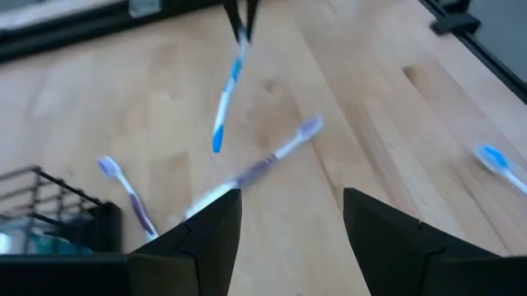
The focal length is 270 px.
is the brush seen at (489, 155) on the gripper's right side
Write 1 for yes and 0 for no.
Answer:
1
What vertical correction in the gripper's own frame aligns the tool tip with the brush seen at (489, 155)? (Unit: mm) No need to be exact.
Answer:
Down: 35 millimeters.
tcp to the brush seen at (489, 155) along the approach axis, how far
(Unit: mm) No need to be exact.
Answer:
About 138 millimeters.
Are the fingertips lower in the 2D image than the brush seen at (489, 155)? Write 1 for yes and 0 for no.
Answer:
1.
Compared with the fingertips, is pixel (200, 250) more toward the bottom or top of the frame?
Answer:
Bottom.
